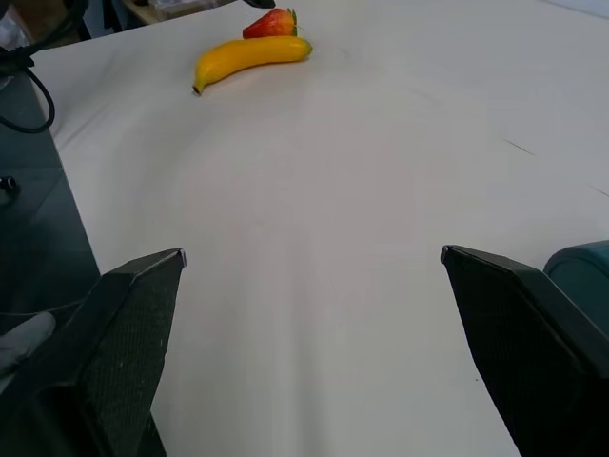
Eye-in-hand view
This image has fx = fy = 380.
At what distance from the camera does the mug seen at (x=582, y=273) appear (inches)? 7.9 inches
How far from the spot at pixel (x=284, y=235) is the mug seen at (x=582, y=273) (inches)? 7.7 inches
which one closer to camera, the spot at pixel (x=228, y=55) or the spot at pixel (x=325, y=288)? the spot at pixel (x=325, y=288)
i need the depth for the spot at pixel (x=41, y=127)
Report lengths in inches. 17.0 inches
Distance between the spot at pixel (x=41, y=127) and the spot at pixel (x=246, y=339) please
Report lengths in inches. 14.9 inches
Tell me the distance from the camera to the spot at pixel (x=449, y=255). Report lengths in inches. 3.9 inches
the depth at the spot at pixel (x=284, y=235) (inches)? 11.9 inches
